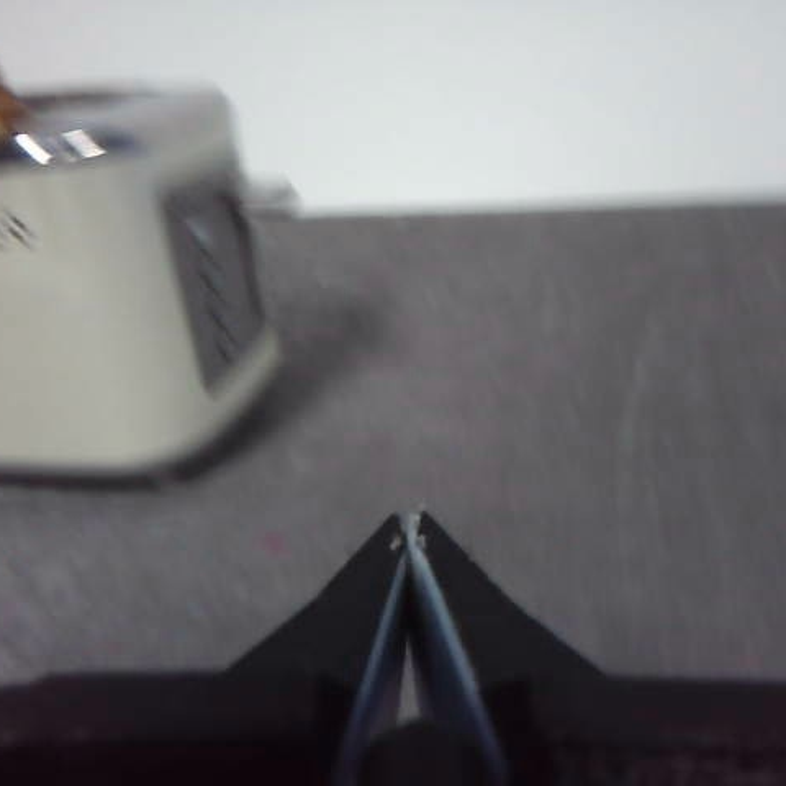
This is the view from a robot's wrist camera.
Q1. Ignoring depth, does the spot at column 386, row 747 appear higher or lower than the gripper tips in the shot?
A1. lower

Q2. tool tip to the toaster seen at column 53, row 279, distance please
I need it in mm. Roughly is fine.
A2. 254 millimeters

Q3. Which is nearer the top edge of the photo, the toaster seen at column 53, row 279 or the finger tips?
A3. the toaster seen at column 53, row 279

